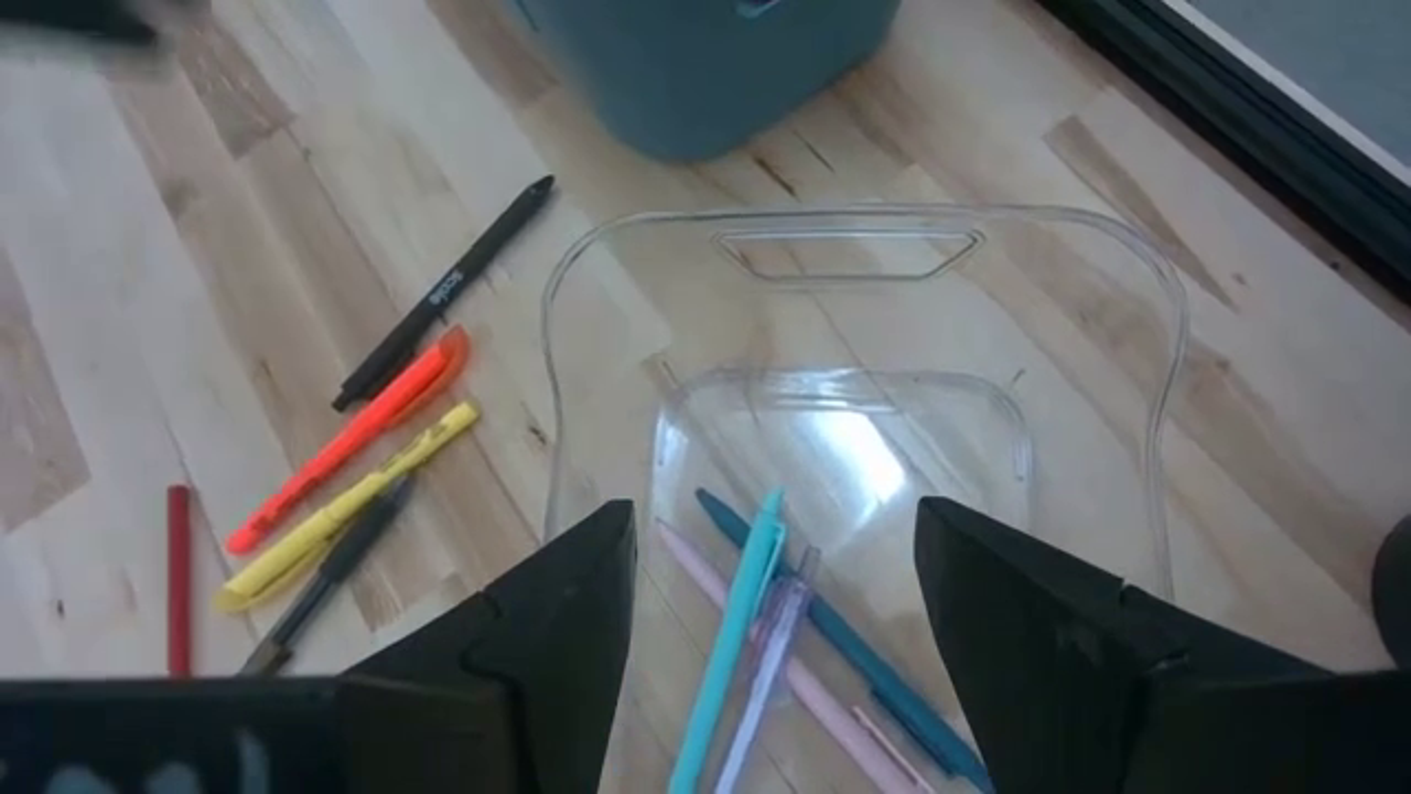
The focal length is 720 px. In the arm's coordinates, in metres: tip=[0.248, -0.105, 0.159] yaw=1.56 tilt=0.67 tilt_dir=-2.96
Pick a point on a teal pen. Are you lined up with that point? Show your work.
Teal pen: at (761, 550)
Where the gripper would land if lowered straight down: (804, 582)
Offset right in the picture ≈ -0.014 m
Offset up in the picture ≈ 0.011 m
Picture right, in the arm's axes = (cos(yaw), sin(yaw)) = (cos(1.56), sin(1.56)) = (0.011, 1.000)
Picture up, in the arm's axes = (-sin(yaw), cos(yaw)) = (-1.000, 0.011)
Move = offset right * picture right + offset up * picture up = -0.014 * (0.011, 1.000) + 0.011 * (-1.000, 0.011) = (-0.011, -0.014) m
Target = tip + move = (0.248, -0.105) + (-0.011, -0.014) = (0.237, -0.119) m
Distance to move = sqrt((-0.011)^2 + (-0.014)^2) = 0.018 m
Lined up (within 0.02 m)? 0.018 < 0.02, so yes
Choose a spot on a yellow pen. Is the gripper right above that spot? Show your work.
Yellow pen: at (296, 552)
Where the gripper would land if lowered straight down: (804, 582)
Offset right in the picture ≈ -0.211 m
Offset up in the picture ≈ 0.013 m
Picture right, in the arm's axes = (cos(yaw), sin(yaw)) = (cos(1.56), sin(1.56)) = (0.011, 1.000)
Picture up, in the arm's axes = (-sin(yaw), cos(yaw)) = (-1.000, 0.011)
Move = offset right * picture right + offset up * picture up = -0.211 * (0.011, 1.000) + 0.013 * (-1.000, 0.011) = (-0.015, -0.211) m
Target = tip + move = (0.248, -0.105) + (-0.015, -0.211) = (0.233, -0.316) m
Distance to move = sqrt((-0.015)^2 + (-0.211)^2) = 0.212 m
Lined up (within 0.02 m)? 0.212 >= 0.02, so no
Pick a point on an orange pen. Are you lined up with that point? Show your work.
Orange pen: at (433, 371)
Where the gripper would land if lowered straight down: (804, 582)
Offset right in the picture ≈ -0.160 m
Offset up in the picture ≈ 0.092 m
Picture right, in the arm's axes = (cos(yaw), sin(yaw)) = (cos(1.56), sin(1.56)) = (0.011, 1.000)
Picture up, in the arm's axes = (-sin(yaw), cos(yaw)) = (-1.000, 0.011)
Move = offset right * picture right + offset up * picture up = -0.160 * (0.011, 1.000) + 0.092 * (-1.000, 0.011) = (-0.094, -0.159) m
Target = tip + move = (0.248, -0.105) + (-0.094, -0.159) = (0.154, -0.264) m
Distance to move = sqrt((-0.094)^2 + (-0.159)^2) = 0.185 m
Lined up (within 0.02 m)? 0.185 >= 0.02, so no
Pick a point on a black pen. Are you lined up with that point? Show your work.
Black pen: at (384, 362)
Where the gripper would land if lowered straight down: (804, 582)
Offset right in the picture ≈ -0.185 m
Offset up in the picture ≈ 0.098 m
Picture right, in the arm's axes = (cos(yaw), sin(yaw)) = (cos(1.56), sin(1.56)) = (0.011, 1.000)
Picture up, in the arm's axes = (-sin(yaw), cos(yaw)) = (-1.000, 0.011)
Move = offset right * picture right + offset up * picture up = -0.185 * (0.011, 1.000) + 0.098 * (-1.000, 0.011) = (-0.100, -0.184) m
Target = tip + move = (0.248, -0.105) + (-0.100, -0.184) = (0.148, -0.289) m
Distance to move = sqrt((-0.100)^2 + (-0.184)^2) = 0.209 m
Lined up (within 0.02 m)? 0.209 >= 0.02, so no
